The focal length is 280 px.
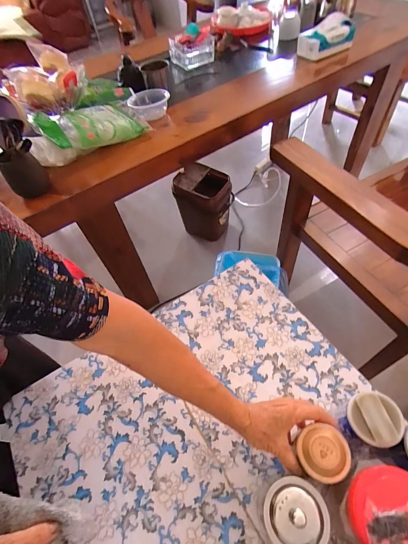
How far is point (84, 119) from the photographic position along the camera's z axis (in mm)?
665

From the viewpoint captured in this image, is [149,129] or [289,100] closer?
[149,129]

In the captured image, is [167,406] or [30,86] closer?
[167,406]

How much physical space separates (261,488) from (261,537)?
5.6 cm

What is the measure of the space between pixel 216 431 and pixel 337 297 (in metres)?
1.06

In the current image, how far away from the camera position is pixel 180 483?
0.45m

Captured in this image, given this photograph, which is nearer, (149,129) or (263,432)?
(263,432)

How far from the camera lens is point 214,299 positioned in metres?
0.63

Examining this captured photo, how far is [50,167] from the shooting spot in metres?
0.65

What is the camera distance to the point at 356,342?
3.366ft

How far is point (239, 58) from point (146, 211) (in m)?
0.84

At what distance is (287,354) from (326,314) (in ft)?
2.50

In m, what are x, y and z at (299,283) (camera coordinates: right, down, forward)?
(0.607, 0.073, 1.791)

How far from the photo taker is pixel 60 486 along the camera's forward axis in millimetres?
458

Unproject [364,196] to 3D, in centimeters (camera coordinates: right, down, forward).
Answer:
(39.0, -18.3, 68.8)

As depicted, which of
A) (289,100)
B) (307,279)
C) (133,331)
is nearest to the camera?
(133,331)

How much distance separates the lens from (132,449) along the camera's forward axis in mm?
480

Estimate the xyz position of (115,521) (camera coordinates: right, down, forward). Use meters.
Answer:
(-0.134, 0.379, 0.429)

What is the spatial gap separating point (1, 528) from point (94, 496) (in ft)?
0.49

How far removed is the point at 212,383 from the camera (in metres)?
0.34

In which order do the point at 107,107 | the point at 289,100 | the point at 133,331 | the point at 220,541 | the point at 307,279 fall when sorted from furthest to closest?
1. the point at 307,279
2. the point at 289,100
3. the point at 107,107
4. the point at 220,541
5. the point at 133,331

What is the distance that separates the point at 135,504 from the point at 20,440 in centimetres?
23.8

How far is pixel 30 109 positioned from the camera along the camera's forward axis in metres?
0.72
